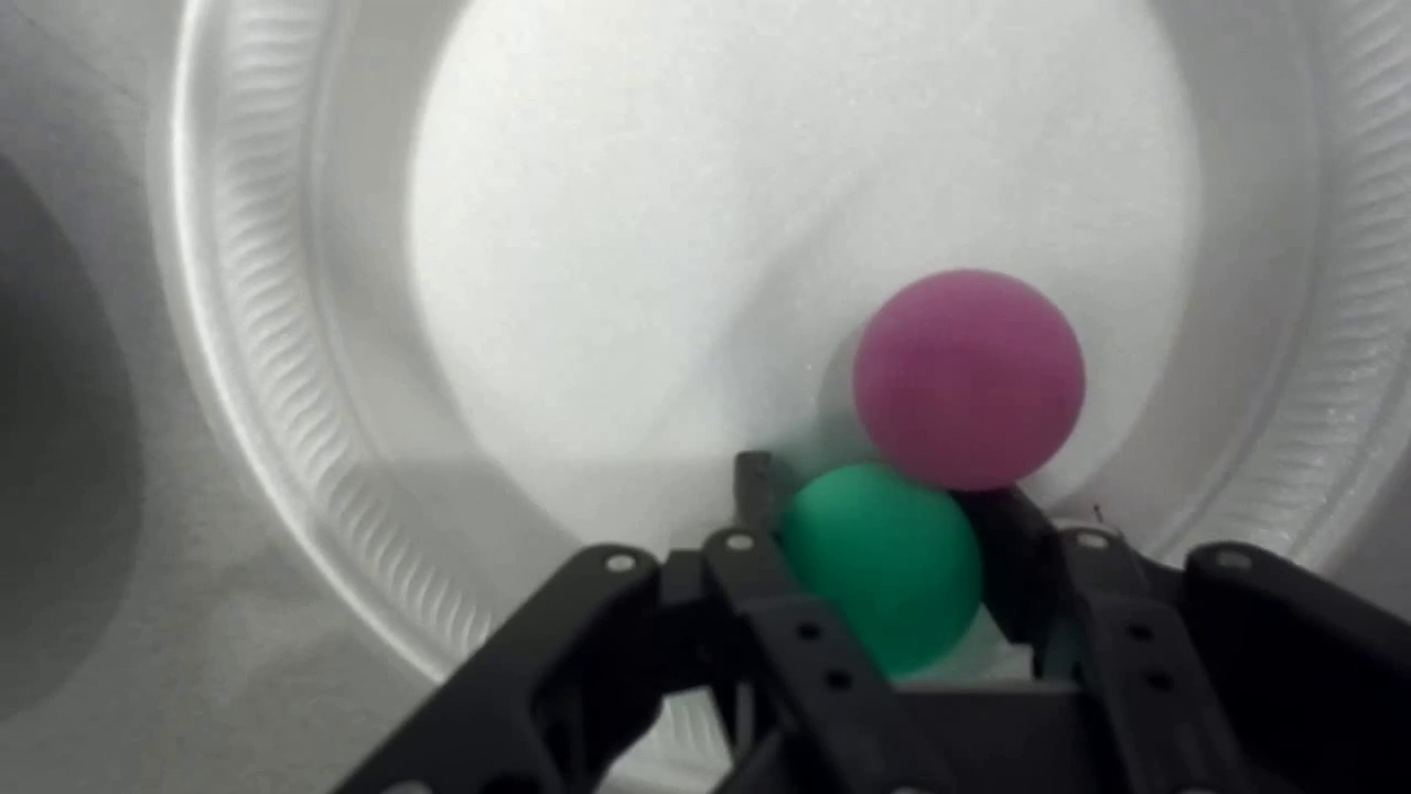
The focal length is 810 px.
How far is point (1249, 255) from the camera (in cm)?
15.4
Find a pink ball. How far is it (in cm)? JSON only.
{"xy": [969, 379], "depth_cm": 13.4}
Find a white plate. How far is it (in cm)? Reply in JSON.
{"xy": [663, 220], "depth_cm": 16.3}
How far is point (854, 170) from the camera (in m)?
0.158
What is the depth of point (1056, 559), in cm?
12.2
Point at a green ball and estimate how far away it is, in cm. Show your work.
Location: (881, 583)
Opposite edges: (817, 477), (965, 635)
Span in the image = sqrt((965 - 817)^2 + (635 - 477)^2) = 216 px
Actual span: about 3.9 cm
Depth = focal length * actual span / span in the image = 810 * 3.9 / 216 = 14.6 cm
